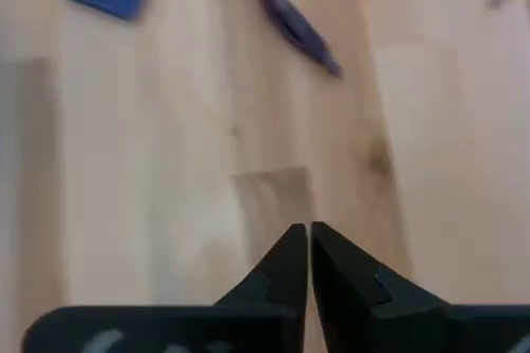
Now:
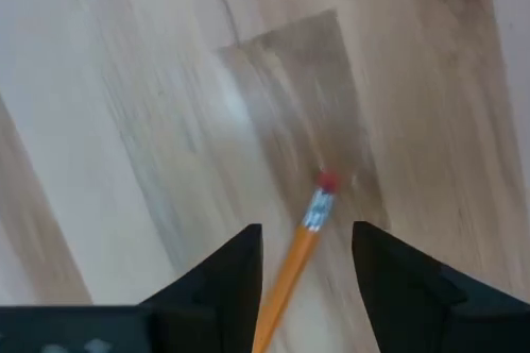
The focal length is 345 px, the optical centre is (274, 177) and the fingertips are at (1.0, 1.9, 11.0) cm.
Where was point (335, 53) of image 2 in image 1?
[304, 191]
